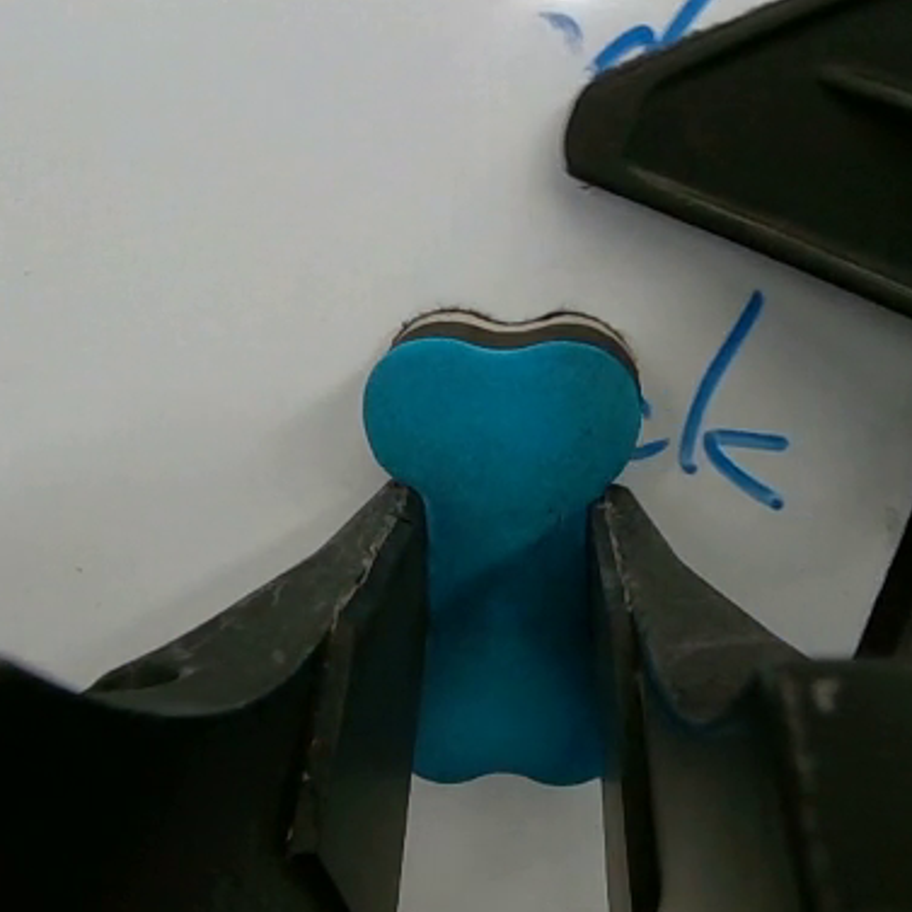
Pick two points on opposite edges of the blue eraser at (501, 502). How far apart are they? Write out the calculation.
Real span ≈ 6.5 cm
Opposite edges: (501, 325), (501, 770)
Apparent span = 770 - 325 = 445 px
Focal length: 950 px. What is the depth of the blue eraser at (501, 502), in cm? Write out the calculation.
Distance = focal length * real span / apparent span = 950 * 6.5 / 445 = 13.9 cm
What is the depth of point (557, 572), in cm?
13.2
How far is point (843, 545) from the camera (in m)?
0.150
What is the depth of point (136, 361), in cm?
14.8
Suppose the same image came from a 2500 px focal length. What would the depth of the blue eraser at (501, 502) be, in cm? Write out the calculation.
Distance = focal length * real span / apparent span = 2500 * 6.5 / 445 = 36.5 cm
